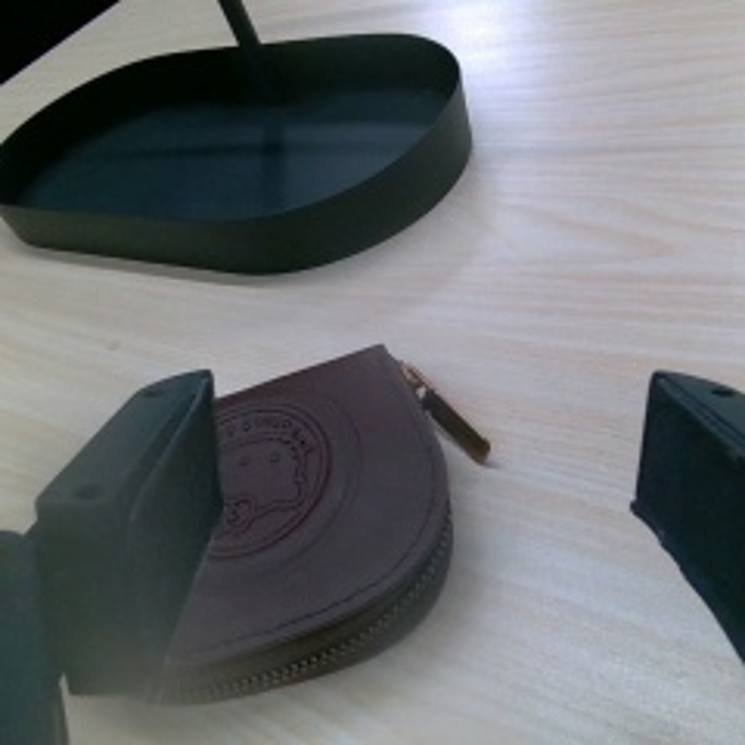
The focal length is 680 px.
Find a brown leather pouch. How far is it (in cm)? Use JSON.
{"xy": [321, 582], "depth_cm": 15.6}
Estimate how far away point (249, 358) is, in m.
0.256
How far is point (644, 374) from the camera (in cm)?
20.3
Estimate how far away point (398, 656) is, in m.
0.167
